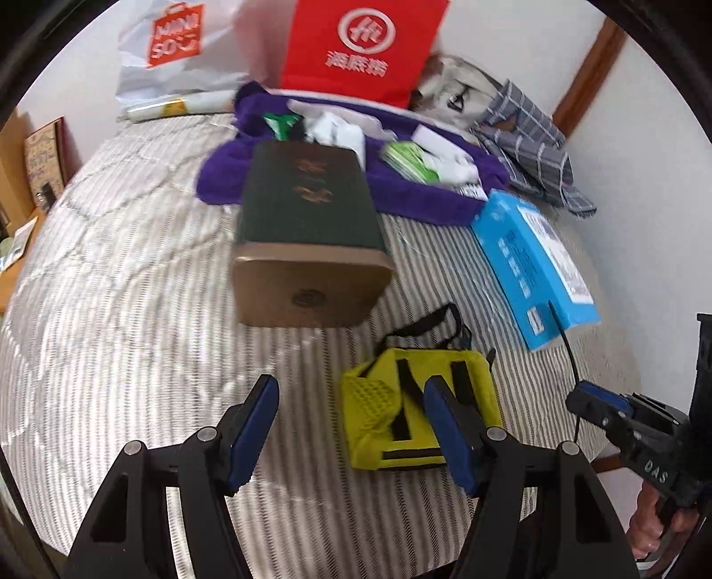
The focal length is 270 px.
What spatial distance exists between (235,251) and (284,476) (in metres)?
0.118

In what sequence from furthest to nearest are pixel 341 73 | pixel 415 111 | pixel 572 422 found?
1. pixel 415 111
2. pixel 341 73
3. pixel 572 422

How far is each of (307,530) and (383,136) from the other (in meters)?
0.343

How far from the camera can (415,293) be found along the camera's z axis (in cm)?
21.0

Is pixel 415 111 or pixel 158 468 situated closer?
pixel 158 468

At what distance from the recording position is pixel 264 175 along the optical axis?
0.465 feet

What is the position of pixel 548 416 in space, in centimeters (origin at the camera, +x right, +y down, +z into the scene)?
(17.8, 9.7, 18.7)

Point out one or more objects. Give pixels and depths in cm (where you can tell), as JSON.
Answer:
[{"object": "dark green box", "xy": [307, 227], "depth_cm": 12.7}, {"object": "red paper bag", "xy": [361, 49]}, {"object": "purple towel", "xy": [427, 196], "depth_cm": 23.4}, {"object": "yellow-green pouch", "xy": [401, 419], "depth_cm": 13.3}, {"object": "white plastic bag", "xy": [178, 49]}]

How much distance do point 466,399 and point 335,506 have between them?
96 millimetres

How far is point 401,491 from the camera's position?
0.445 feet

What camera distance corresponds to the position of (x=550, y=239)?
0.219 metres

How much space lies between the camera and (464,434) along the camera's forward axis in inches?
2.94

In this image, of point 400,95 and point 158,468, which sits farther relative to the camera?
point 400,95

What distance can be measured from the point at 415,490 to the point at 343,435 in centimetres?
5.8

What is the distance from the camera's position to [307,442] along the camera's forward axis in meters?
0.139

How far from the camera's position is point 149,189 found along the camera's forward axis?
0.195m

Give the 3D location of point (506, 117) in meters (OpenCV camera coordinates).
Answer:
(0.290, -0.361, 0.359)

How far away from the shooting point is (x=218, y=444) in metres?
0.069
